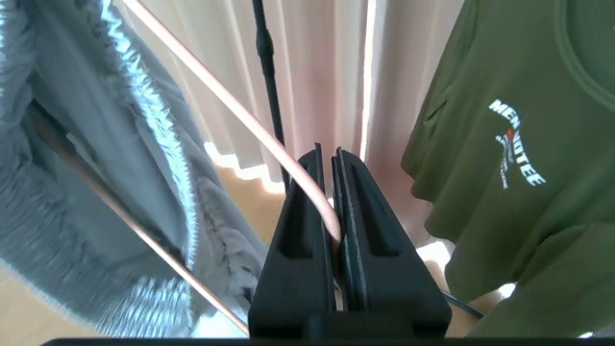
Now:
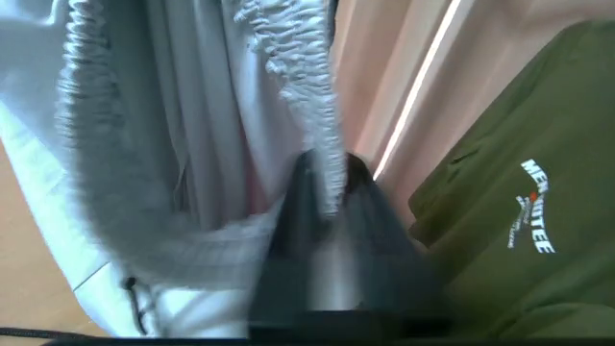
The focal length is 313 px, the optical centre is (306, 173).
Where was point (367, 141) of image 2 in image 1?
[341, 120]
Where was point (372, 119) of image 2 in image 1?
[337, 98]
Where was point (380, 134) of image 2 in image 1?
[350, 109]
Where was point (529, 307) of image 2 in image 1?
[541, 236]
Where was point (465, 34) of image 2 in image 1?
out of view
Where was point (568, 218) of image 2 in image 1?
[547, 148]
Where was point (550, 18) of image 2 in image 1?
out of view
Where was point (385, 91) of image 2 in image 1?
[340, 68]
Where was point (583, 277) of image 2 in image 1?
[578, 198]
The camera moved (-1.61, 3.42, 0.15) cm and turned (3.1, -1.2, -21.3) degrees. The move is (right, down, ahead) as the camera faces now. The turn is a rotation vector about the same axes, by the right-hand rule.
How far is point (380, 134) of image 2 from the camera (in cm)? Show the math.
Same point in image 1: (350, 109)
Lens distortion: small
Corrected for the turn = (350, 109) rotated by (-3.1, 1.2, 21.3) degrees = (373, 147)
Parallax in y = 147 - 134 = 13 px
Pixels from centre = 147 - 173 = -26 px
Depth = (focal length * move down - pixels from centre * move ahead) / parallax = (313 * 3.42 - (-26) * 0.15) / 13 = (1070.46 - (-3.9)) / 13 = 1074.36 / 13 = 82.6 cm
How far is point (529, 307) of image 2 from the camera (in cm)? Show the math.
Same point in image 1: (541, 236)
Lens distortion: small
Corrected for the turn = (541, 236) rotated by (-3.1, 1.2, 21.3) degrees = (512, 340)
Parallax in y = 340 - 307 = 33 px
Pixels from centre = 340 - 173 = 167 px
Depth = (focal length * move down - pixels from centre * move ahead) / parallax = (313 * 3.42 - 167 * 0.15) / 33 = (1070.46 - 25.05) / 33 = 1045.41 / 33 = 31.7 cm
